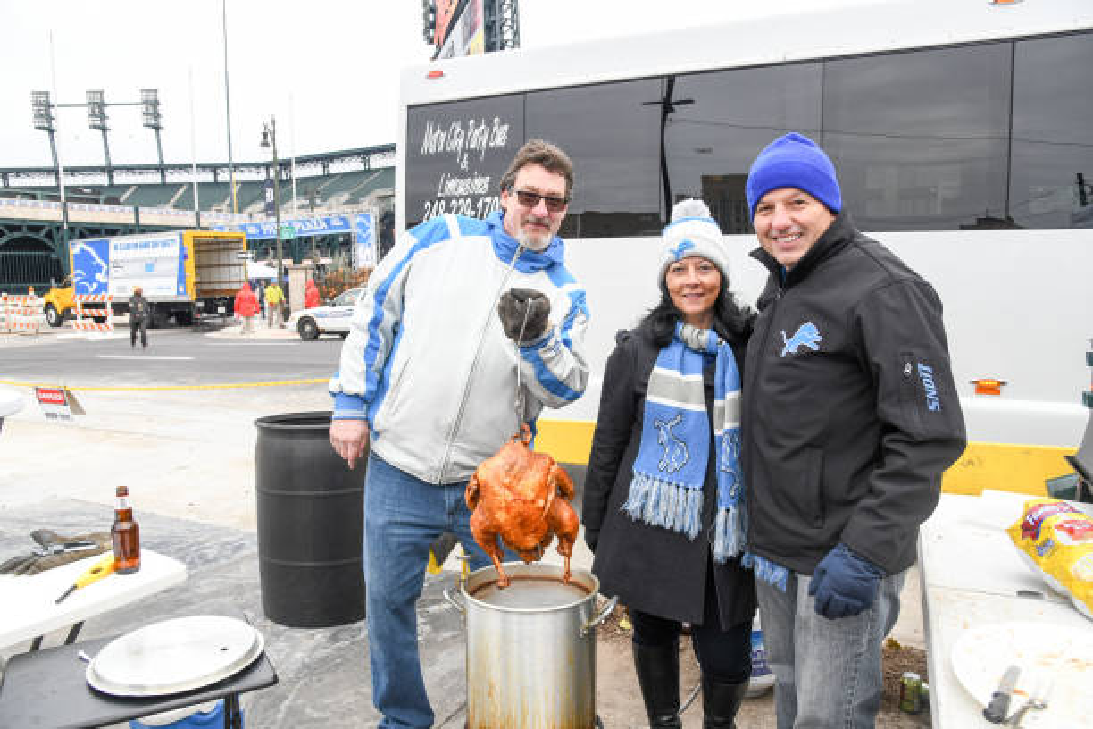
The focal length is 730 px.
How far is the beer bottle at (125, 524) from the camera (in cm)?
245.3
